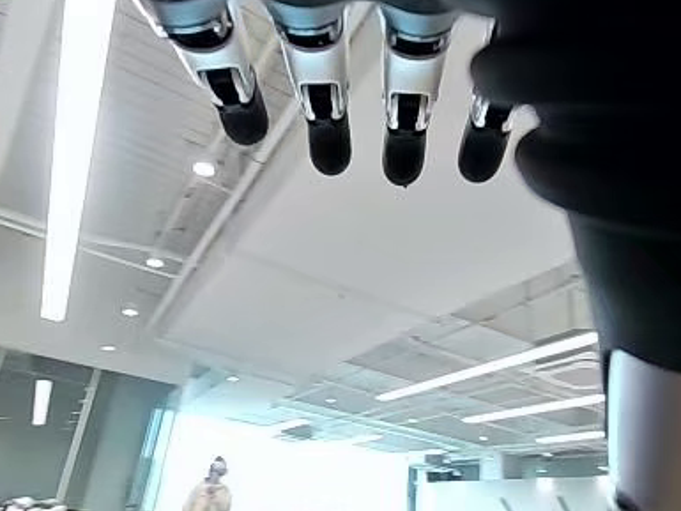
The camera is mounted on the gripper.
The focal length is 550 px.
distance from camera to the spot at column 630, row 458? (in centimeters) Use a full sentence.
From where the picture was taken, the spot at column 630, row 458 is about 7.8 centimeters away.
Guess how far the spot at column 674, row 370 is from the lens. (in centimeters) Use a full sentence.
The spot at column 674, row 370 is at a depth of 6.9 centimeters.
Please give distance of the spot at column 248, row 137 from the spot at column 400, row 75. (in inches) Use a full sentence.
Between the spot at column 248, row 137 and the spot at column 400, row 75, the distance is 2.0 inches.
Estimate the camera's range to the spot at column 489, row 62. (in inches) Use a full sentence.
The estimated depth of the spot at column 489, row 62 from the camera is 2.7 inches.
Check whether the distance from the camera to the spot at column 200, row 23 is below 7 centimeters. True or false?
False
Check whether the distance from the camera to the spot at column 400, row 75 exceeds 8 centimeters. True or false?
True
